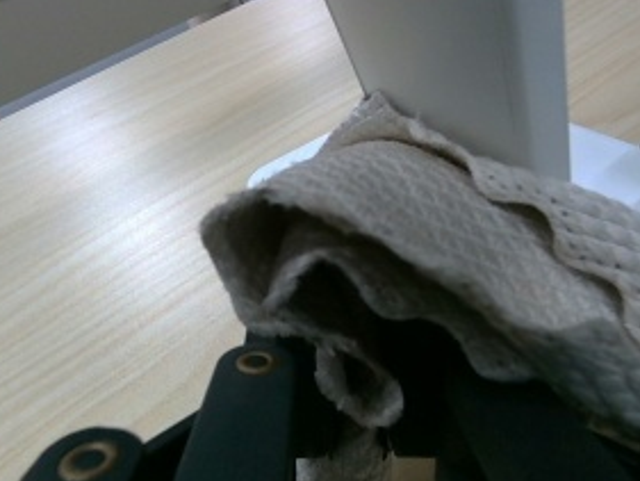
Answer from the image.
> Does this frame include the cloth?
Yes.
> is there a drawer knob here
No.
> How far away from the viewer does pixel (606, 402) sit?
The estimated depth of pixel (606, 402) from the camera is 6.7 centimeters.
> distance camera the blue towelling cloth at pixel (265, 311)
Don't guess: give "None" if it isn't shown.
None
